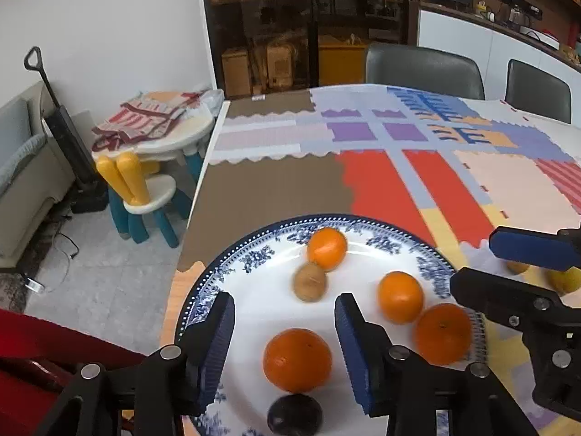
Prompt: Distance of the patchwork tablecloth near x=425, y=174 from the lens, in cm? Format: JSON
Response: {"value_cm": 31.1}

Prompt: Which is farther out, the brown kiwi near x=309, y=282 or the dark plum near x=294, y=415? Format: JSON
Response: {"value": "brown kiwi"}

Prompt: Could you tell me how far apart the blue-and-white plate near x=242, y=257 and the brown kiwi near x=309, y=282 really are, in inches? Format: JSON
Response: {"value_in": 2.4}

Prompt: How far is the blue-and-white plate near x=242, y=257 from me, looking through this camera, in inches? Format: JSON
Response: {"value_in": 8.9}

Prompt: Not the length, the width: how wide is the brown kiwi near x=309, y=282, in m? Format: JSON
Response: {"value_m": 0.027}

